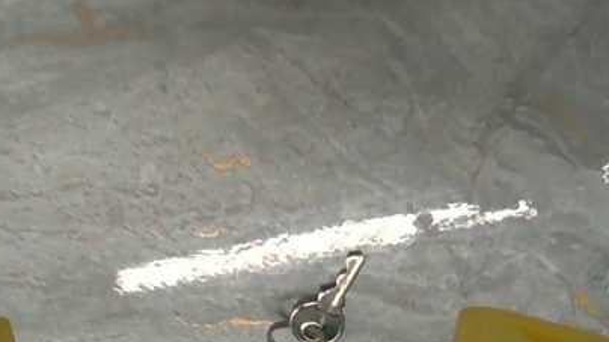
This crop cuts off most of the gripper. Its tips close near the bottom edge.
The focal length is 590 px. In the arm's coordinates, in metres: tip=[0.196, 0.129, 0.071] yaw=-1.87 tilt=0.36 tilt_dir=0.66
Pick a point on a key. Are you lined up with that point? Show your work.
Key: pixel (332, 299)
Where the gripper would land: (303, 201)
Gap right in the image ≈ 0.008 m
Gap up in the image ≈ -0.027 m
Image right, in the arm's axes = (cos(yaw), sin(yaw)) = (cos(-1.87), sin(-1.87)) = (-0.295, -0.956)
Image up, in the arm's axes = (-sin(yaw), cos(yaw)) = (0.956, -0.295)
Move = gap right · image right + gap up · image up = 0.008 · (-0.295, -0.956) + (-0.027) · (0.956, -0.295) = (-0.028, 0.000) m
Target = tip + move = (0.196, 0.129) + (-0.028, 0.000) = (0.168, 0.129) m
Distance to move = √((-0.028)² + 0.000²) = 0.028 m
Lined up (within 0.02 m)? 0.028 ≥ 0.02, so no
